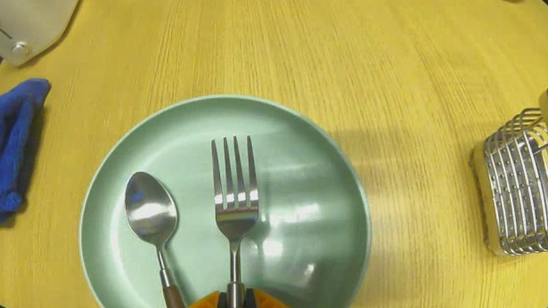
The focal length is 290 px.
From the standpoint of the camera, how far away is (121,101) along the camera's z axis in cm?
25.5

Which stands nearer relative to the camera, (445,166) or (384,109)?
(445,166)

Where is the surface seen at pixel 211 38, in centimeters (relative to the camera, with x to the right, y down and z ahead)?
(-6.3, -14.3, 28.0)

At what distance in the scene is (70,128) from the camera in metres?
0.248

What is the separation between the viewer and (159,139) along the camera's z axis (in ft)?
0.694

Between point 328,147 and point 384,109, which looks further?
point 384,109

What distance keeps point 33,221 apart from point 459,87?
447 millimetres

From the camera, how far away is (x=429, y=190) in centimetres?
19.2

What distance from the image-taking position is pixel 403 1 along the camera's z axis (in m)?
0.279

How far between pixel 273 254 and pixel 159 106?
177 millimetres

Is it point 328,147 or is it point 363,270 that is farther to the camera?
point 328,147

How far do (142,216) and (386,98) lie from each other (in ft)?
0.726

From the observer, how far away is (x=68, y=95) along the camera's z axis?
269 millimetres

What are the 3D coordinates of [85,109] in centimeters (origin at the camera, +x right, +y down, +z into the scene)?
(-20.0, -6.0, 25.7)

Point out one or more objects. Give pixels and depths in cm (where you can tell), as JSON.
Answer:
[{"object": "metal fork", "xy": [234, 192]}, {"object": "white toaster", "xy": [21, 10]}, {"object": "pale green plate", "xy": [316, 241], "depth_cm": 18.1}, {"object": "metal spoon", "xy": [151, 210], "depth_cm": 18.9}]

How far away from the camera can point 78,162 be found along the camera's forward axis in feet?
0.755

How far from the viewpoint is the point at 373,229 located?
0.187m

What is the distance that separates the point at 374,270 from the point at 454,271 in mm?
68
